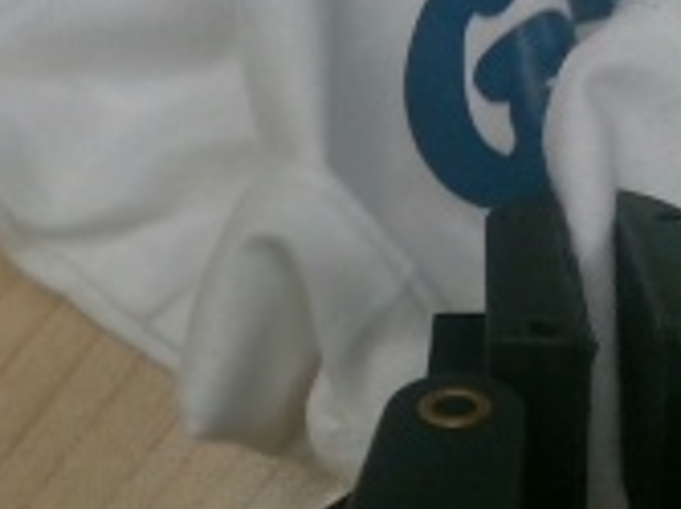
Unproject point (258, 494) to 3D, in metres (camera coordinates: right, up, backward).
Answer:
(-0.009, -0.028, -0.107)

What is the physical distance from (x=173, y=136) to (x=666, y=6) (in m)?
0.068

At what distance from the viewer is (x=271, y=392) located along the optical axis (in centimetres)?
10.6

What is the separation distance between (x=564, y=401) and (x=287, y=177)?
0.046 meters

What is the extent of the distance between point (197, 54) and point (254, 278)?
0.046 meters

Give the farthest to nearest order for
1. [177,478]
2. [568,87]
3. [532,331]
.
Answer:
1. [177,478]
2. [568,87]
3. [532,331]

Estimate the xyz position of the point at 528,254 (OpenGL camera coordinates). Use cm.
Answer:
(1.9, 0.0, -8.8)

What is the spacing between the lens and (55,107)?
0.449ft

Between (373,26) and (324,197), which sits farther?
(373,26)

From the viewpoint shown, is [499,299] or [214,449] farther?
[214,449]

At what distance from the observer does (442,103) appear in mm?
120

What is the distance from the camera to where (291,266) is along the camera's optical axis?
103 mm

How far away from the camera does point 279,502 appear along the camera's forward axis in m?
0.106

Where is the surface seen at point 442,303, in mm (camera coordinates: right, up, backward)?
(13, -6, -107)

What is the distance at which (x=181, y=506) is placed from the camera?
12.0 cm

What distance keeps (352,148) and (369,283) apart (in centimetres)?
2.3

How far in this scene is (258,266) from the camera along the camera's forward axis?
103 millimetres

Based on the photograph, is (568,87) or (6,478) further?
(6,478)

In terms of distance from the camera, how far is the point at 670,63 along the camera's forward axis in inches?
3.98

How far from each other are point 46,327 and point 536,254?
0.077 m

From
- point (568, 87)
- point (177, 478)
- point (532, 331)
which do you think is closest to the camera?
point (532, 331)

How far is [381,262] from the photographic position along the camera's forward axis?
103 millimetres
